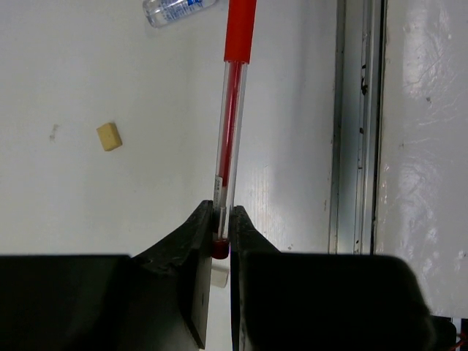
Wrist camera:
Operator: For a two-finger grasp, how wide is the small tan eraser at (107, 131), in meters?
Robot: about 0.026 m
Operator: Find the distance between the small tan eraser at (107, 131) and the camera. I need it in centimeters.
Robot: about 38.2 cm
